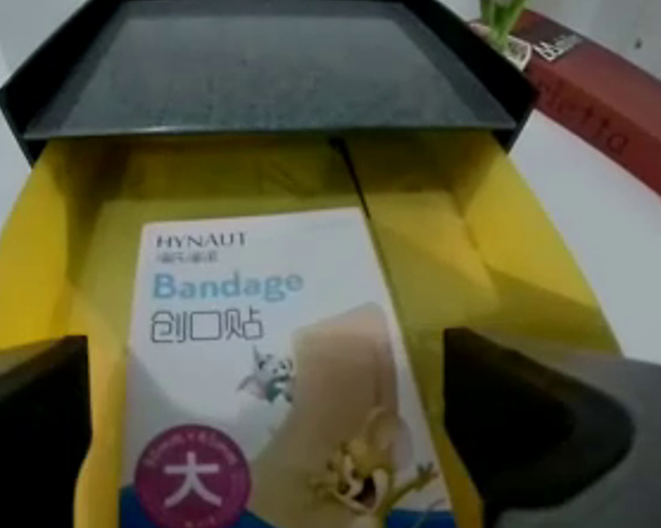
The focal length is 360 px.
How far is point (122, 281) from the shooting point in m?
0.129

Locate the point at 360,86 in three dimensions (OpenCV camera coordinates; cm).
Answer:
(1.4, -7.3, 13.7)

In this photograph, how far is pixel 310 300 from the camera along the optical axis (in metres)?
0.121

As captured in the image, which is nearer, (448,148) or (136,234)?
(136,234)

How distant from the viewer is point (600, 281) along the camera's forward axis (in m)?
0.180

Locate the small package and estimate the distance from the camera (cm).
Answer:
(272, 426), 10.1 cm

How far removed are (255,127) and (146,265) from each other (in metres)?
0.063

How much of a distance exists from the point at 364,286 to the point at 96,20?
0.653ft

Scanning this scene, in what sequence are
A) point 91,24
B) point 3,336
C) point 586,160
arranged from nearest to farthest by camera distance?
point 3,336 → point 91,24 → point 586,160

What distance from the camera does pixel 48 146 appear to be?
109mm

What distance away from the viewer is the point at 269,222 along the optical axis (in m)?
0.133

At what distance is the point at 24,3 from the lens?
17.8cm

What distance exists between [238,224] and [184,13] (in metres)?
0.143

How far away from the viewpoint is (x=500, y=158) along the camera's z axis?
13.7cm

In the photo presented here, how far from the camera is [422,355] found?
0.132 metres

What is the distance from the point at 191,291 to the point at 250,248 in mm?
26

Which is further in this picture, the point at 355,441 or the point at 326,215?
the point at 326,215

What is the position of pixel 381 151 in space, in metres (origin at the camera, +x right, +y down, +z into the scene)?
(0.028, -0.059, 0.183)
